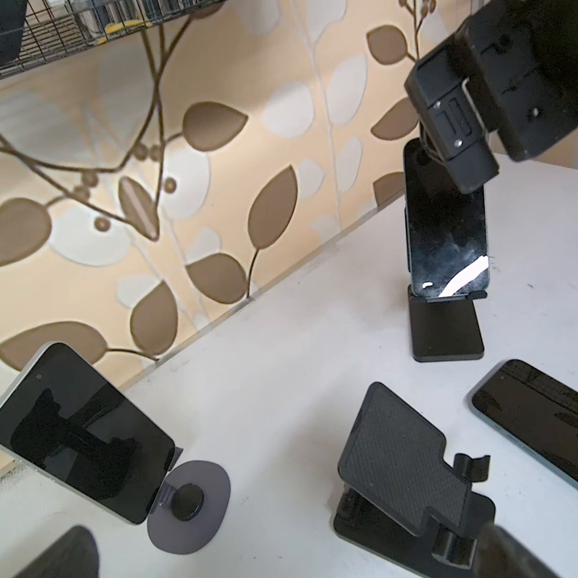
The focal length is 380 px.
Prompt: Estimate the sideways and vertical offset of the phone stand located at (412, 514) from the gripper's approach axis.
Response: 3.1 inches right / 4.4 inches down.

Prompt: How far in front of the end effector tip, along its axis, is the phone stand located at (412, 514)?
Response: 3.9 inches.

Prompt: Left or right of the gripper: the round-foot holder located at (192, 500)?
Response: Left.

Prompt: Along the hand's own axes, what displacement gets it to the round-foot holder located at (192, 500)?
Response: 3.5 inches left / 8.4 inches down / 7.8 inches forward.

